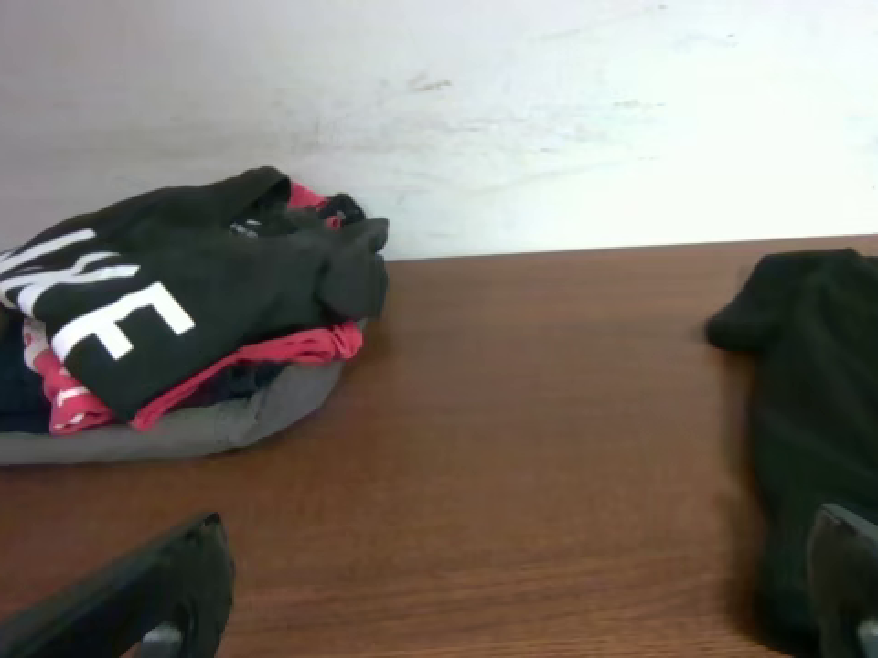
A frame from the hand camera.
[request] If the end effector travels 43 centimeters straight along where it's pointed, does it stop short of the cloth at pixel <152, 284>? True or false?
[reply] false
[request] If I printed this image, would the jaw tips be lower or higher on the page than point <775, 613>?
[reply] higher
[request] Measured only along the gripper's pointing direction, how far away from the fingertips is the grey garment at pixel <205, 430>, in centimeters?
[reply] 21.7 centimeters
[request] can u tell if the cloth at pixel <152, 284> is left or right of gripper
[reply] left
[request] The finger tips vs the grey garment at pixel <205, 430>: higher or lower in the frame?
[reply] lower
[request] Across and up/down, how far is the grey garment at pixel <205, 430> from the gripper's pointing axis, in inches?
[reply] 7.4 inches left, 5.3 inches down
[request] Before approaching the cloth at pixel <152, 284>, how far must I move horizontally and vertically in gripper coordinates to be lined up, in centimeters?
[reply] 22.1 centimeters left, 5.8 centimeters down
